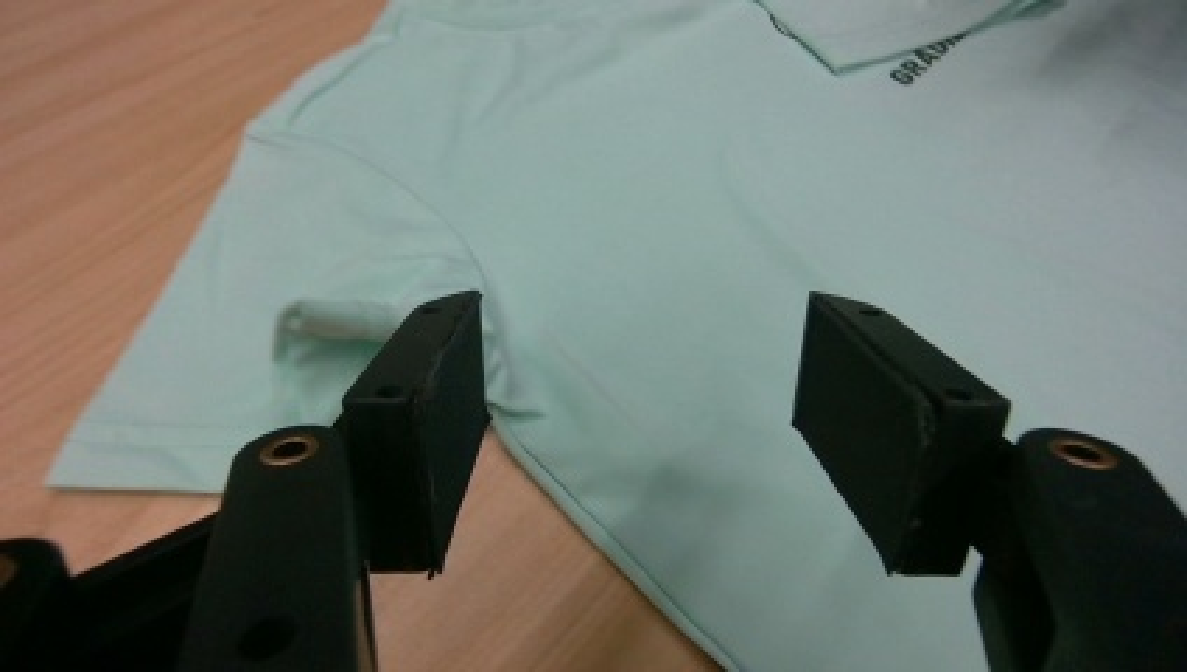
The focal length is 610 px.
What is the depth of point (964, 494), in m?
0.071
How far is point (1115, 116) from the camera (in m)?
0.222
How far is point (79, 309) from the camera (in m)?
0.180
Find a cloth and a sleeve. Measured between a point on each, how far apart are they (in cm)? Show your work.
Cloth: pixel (608, 161), depth ≈ 21.2 cm
Sleeve: pixel (323, 250), depth ≈ 19.1 cm
Difference across the image ≈ 9.7 cm
Depth difference = 21.2 − 19.1 = 2.1 cm
Straight-line distance = √(difference across the image² + depth difference²) = √(9.7² + 2.1²) = 9.9 cm
